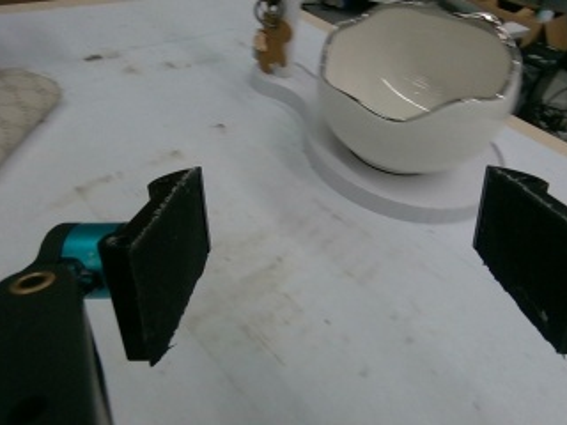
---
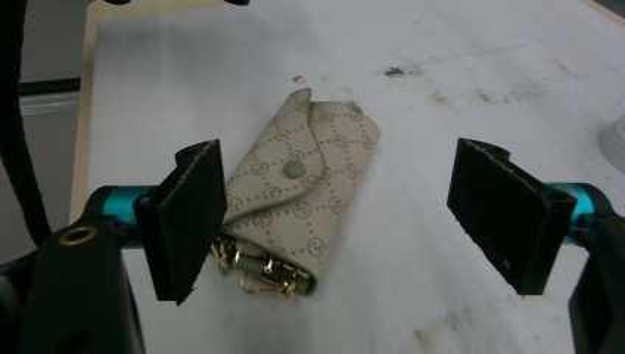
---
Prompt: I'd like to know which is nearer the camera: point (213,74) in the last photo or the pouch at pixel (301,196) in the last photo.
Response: the pouch at pixel (301,196) in the last photo

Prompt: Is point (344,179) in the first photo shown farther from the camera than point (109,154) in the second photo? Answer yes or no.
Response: yes

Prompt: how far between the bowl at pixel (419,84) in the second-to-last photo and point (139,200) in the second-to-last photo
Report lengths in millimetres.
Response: ~233mm

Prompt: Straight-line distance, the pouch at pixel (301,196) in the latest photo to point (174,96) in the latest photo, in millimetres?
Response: ~138mm

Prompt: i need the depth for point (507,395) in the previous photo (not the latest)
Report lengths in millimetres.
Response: ~182mm

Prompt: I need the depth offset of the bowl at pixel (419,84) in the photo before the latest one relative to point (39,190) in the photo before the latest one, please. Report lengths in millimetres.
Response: ~53mm

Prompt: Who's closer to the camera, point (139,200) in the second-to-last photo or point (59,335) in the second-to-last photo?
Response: point (59,335) in the second-to-last photo

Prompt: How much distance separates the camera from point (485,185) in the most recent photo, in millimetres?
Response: ~92mm

